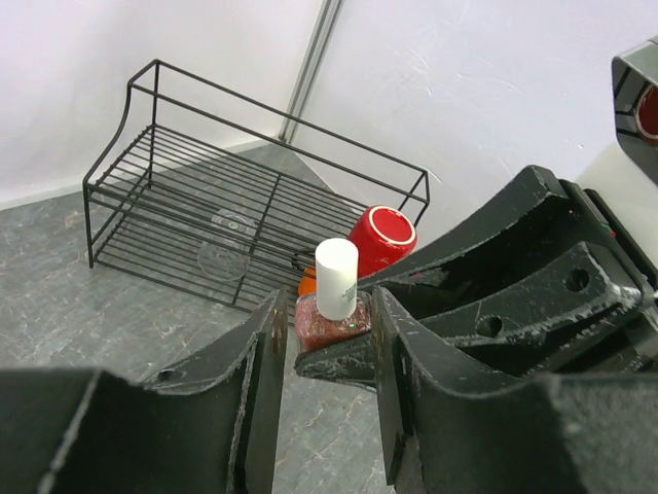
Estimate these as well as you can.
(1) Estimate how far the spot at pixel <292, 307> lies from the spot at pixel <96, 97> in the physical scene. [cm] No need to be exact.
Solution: 45 cm
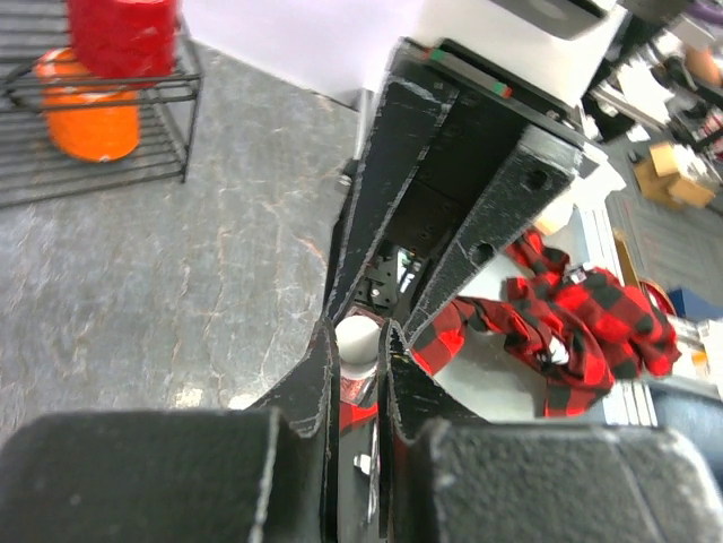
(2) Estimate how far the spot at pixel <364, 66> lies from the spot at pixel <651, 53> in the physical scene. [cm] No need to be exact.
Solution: 94 cm
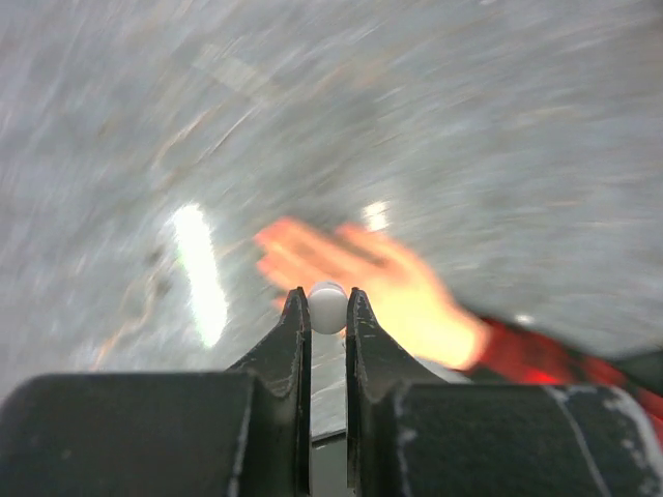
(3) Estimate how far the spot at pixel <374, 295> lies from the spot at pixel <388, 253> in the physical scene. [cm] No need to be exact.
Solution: 4 cm
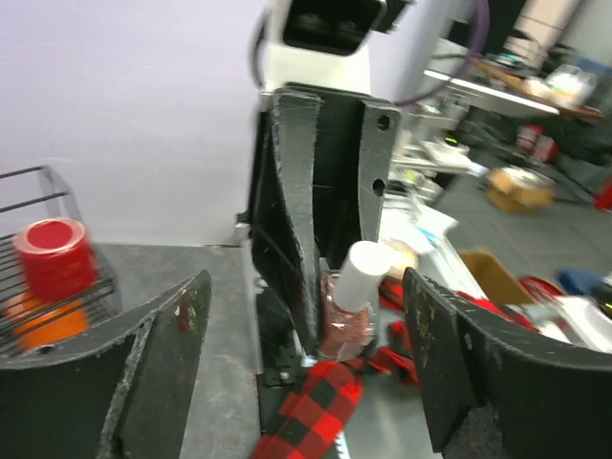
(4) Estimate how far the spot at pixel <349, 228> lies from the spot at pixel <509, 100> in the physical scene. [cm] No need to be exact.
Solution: 94 cm
